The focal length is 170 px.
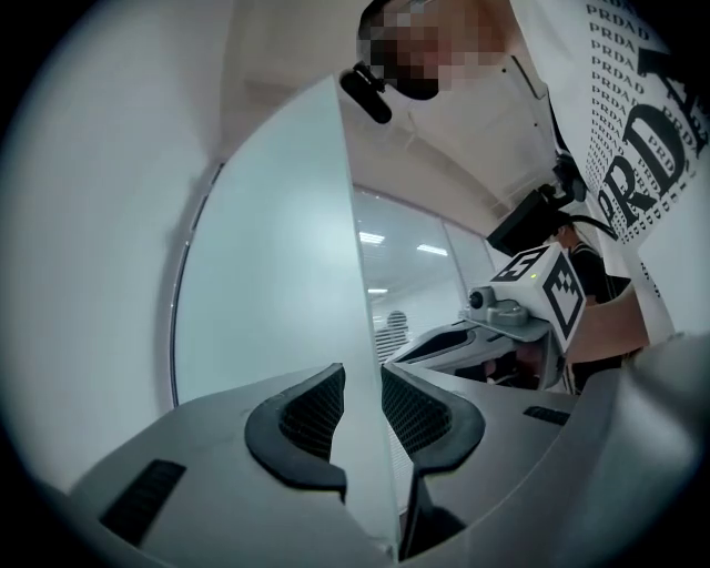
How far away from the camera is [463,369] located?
4.04 inches

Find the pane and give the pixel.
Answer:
[266, 277]
